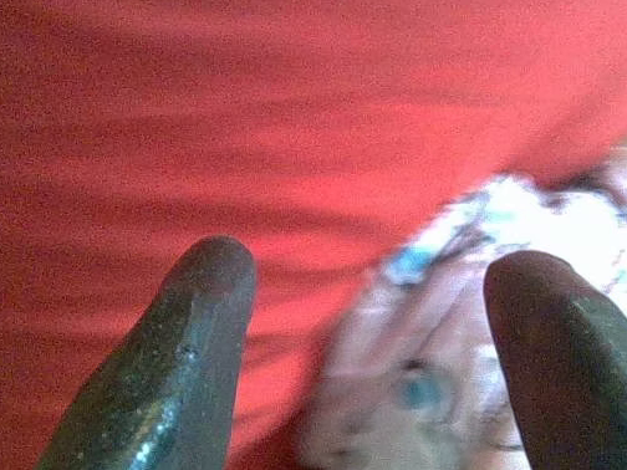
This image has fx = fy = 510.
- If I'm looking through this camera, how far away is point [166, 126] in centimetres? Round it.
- 12 centimetres
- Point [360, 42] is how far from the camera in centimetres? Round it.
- 14 centimetres
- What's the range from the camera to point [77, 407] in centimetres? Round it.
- 6 centimetres
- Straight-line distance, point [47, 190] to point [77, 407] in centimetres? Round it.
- 7 centimetres
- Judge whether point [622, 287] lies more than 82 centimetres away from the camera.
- Nope
